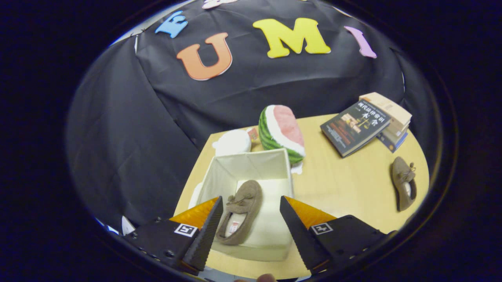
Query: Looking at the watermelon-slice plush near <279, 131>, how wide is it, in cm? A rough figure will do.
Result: 14 centimeters.
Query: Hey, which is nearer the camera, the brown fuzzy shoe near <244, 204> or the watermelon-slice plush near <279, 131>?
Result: The brown fuzzy shoe.
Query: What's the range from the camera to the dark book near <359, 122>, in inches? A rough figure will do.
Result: 14 inches.
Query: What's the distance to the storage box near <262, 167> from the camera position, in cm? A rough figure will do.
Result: 33 centimeters.
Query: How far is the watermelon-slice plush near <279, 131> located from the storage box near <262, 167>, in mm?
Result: 140 millimeters.
